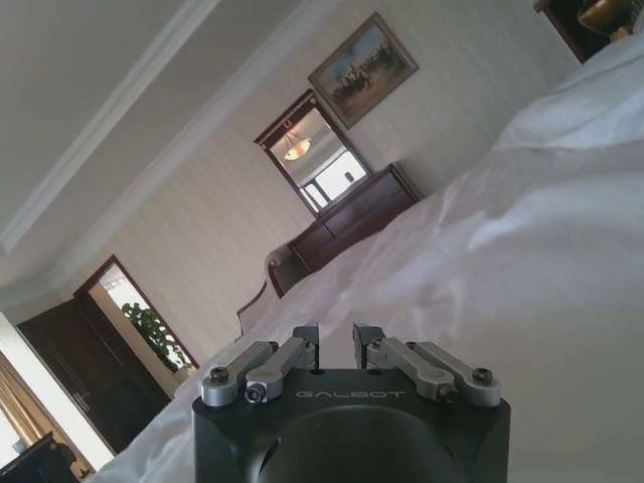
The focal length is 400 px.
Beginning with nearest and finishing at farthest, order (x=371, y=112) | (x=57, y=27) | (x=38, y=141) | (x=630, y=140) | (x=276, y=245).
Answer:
(x=630, y=140) → (x=57, y=27) → (x=38, y=141) → (x=371, y=112) → (x=276, y=245)

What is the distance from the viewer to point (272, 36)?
11.519 ft

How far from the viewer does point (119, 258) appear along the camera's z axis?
15.083ft

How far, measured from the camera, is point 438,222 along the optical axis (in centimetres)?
87.5

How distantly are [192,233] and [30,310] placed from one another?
83.79 inches

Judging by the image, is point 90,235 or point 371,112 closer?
point 371,112

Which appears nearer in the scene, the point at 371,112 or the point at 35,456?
the point at 35,456

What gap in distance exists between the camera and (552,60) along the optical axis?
301.7cm

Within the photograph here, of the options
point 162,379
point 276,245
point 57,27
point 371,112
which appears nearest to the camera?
point 57,27

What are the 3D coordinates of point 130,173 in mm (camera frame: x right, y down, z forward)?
(-1902, -727, 3976)

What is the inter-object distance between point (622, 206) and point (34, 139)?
135.75 inches

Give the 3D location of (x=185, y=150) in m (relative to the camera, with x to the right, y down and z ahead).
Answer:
(-1.362, -0.977, 4.049)

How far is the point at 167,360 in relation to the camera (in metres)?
5.301

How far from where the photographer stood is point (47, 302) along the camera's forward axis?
4.672m

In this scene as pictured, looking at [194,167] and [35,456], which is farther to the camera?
[194,167]

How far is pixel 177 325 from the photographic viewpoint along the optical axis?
457.9cm

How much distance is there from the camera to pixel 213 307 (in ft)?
14.396

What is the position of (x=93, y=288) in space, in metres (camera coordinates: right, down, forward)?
(-2.841, 0.545, 4.949)

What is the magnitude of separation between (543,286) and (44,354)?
5130 mm

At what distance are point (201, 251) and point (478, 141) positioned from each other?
2.935m

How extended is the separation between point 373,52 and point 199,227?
243.3 cm

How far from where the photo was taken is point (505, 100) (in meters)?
3.166

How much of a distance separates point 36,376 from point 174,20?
3950mm
